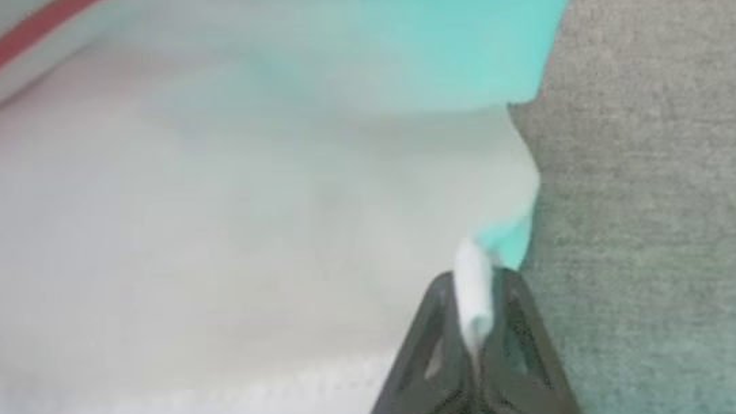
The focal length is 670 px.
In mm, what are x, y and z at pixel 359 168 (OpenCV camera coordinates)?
(-1, -6, 111)

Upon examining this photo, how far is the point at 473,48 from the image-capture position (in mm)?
98

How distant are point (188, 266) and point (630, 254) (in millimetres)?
70

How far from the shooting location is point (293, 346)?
9.9 cm

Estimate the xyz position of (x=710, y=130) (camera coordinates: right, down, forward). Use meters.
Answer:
(0.065, -0.015, 0.120)

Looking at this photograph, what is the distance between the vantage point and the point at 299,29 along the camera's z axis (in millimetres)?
99

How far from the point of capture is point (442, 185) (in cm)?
10.9

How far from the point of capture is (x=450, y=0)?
0.307 feet

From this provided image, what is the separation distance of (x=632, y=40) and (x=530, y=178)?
5.9 centimetres

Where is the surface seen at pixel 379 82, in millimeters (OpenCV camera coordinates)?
(2, -19, 102)

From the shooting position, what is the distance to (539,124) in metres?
0.130

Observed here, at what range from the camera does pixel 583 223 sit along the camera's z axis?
0.111 m

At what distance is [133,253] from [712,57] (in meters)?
0.119

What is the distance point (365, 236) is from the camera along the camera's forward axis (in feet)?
0.350

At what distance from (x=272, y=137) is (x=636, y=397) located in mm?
70

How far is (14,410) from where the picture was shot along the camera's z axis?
101 millimetres

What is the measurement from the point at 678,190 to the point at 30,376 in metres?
0.107

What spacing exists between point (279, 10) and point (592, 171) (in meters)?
0.061
